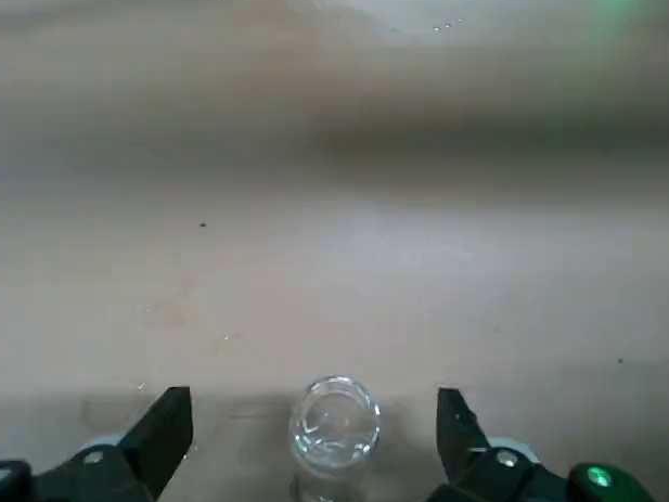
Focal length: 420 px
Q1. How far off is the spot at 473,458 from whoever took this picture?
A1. Roughly 10.2 cm

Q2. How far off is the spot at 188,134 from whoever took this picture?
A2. Roughly 30.3 cm

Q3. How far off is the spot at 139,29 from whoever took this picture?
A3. Roughly 40.9 cm

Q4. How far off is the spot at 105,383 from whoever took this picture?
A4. Roughly 18.8 cm

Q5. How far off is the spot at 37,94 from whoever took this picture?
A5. Roughly 33.3 cm

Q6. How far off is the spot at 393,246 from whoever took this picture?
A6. Roughly 24.1 cm

